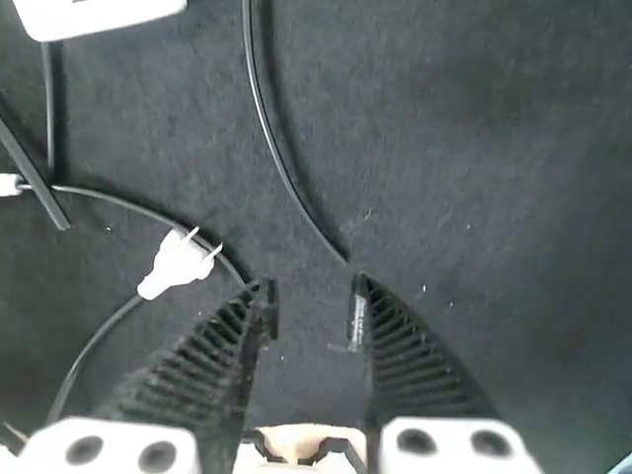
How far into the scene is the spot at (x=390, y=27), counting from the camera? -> 15.5 cm.
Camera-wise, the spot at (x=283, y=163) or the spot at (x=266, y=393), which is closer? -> The spot at (x=283, y=163).
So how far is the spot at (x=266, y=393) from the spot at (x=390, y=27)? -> 19.1 cm.
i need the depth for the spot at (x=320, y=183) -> 18.4 cm.
